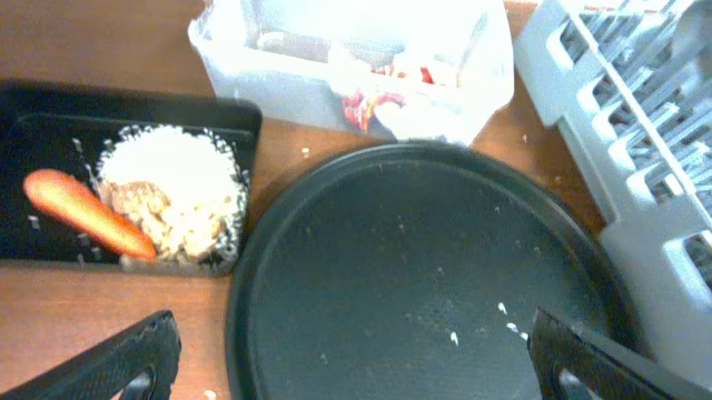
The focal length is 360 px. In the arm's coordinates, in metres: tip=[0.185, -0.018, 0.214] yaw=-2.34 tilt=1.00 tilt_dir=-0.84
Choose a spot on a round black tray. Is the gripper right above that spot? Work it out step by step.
Round black tray: pixel (423, 277)
Spot straight below the gripper: (322, 386)
Error right in the image ≈ 0.089 m
Error up in the image ≈ 0.094 m
Image right, in the arm's axes = (cos(yaw), sin(yaw)) = (cos(-2.34), sin(-2.34)) = (-0.696, -0.718)
Image up, in the arm's axes = (-sin(yaw), cos(yaw)) = (0.718, -0.696)
Move = error right × image right + error up × image up = 0.089 × (-0.696, -0.718) + 0.094 × (0.718, -0.696) = (0.006, -0.129) m
Target = tip + move = (0.185, -0.018) + (0.006, -0.129) = (0.191, -0.147) m
Distance to move = √(0.006² + (-0.129)²) = 0.129 m
Lined up (within 0.02 m)? 0.129 ≥ 0.02, so no
